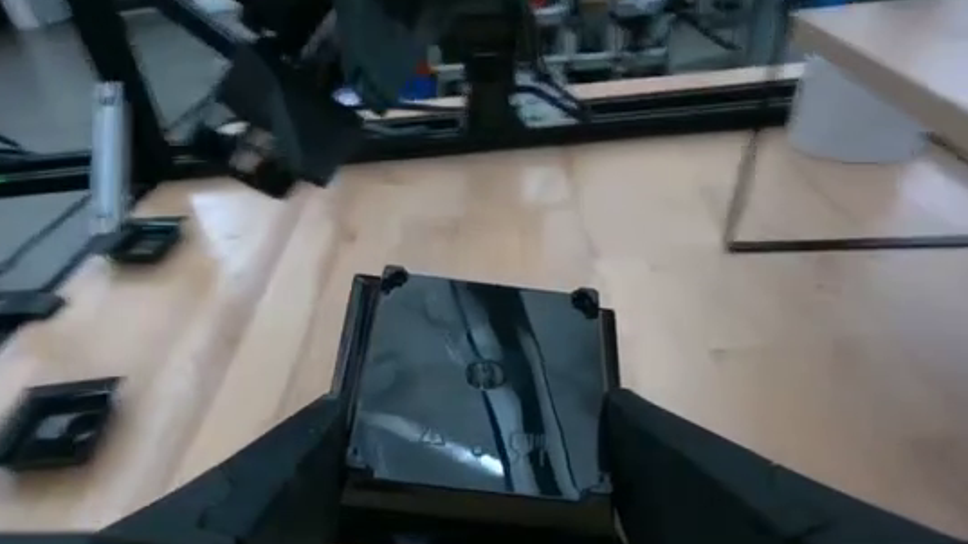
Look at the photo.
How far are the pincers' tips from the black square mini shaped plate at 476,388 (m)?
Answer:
0.005 metres
